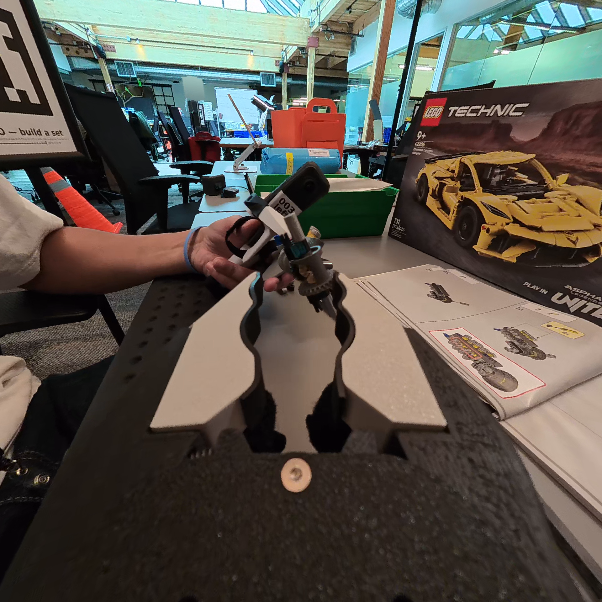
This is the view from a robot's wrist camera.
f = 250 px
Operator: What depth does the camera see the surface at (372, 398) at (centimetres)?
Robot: Somewhere near 6.8 cm.
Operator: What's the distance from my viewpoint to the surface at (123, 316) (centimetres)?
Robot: The camera is 139.8 cm from the surface at (123, 316).
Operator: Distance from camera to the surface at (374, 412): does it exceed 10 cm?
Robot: No.
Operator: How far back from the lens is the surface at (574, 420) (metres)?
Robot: I'd estimate 0.218 m.
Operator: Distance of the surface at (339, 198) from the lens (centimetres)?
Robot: 51.0 cm.
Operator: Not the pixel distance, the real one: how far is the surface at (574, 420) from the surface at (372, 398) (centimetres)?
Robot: The distance is about 27.5 cm.
